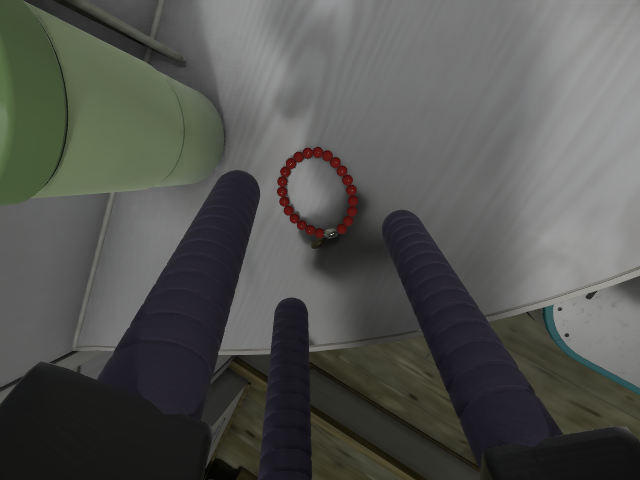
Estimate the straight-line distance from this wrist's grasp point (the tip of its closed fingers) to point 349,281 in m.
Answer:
0.07

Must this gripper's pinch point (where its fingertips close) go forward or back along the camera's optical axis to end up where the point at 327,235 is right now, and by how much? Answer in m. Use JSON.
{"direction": "forward", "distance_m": 0.056}

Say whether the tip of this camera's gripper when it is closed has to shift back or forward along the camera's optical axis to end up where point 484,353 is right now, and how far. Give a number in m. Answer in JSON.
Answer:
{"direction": "back", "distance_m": 0.072}

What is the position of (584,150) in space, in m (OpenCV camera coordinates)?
(0.136, -0.046, 0.158)

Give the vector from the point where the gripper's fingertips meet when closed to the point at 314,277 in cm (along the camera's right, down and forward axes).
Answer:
(0.0, 2.6, 7.1)

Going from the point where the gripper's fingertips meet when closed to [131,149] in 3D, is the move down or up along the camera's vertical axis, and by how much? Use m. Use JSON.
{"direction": "up", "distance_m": 0.041}

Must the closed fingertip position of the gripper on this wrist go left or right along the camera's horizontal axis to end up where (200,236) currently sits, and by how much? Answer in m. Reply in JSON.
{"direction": "left", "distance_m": 0.025}

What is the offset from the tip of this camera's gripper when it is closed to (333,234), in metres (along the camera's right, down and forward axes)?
(0.013, -0.004, 0.055)

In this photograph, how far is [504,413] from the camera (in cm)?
5.8

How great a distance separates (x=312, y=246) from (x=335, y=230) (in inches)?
0.77

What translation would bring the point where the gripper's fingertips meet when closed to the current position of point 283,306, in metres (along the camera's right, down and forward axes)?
(-0.013, 0.032, 0.007)

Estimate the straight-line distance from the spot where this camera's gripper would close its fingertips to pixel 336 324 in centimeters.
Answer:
9.5

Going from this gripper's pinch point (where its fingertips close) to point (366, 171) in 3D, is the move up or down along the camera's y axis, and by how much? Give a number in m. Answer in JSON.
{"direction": "up", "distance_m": 0.043}

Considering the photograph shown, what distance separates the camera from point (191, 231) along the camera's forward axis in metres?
0.08

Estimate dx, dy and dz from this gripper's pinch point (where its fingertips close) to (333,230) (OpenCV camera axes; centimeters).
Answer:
(1.3, -0.6, 5.5)

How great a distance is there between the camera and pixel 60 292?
247 mm

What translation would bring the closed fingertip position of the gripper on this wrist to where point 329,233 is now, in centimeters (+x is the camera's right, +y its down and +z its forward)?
(1.0, -0.4, 5.5)

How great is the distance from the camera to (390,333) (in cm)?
20.4
